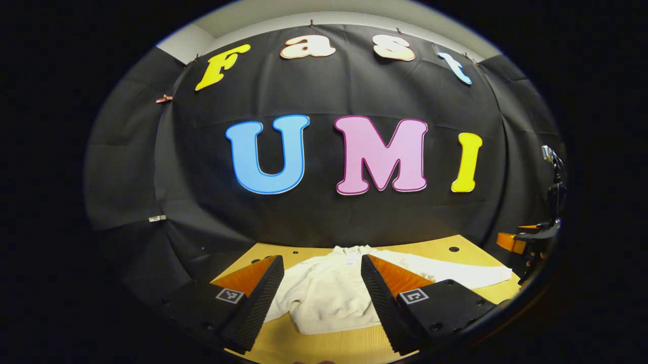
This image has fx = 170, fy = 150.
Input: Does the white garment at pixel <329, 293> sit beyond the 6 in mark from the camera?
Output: yes
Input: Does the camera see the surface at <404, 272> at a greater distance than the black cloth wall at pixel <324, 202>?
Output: no
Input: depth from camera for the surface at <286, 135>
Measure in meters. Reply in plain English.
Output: Along the camera's viewing axis, the surface at <286, 135> is 0.549 m out.
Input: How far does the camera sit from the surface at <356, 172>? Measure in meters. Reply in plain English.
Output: Along the camera's viewing axis, the surface at <356, 172> is 0.555 m out.
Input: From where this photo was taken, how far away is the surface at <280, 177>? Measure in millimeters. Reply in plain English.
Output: The surface at <280, 177> is at a depth of 579 mm.
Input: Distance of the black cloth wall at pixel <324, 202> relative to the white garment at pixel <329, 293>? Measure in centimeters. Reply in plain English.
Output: Measured point to point, the white garment at pixel <329, 293> and the black cloth wall at pixel <324, 202> are 37.3 cm apart.
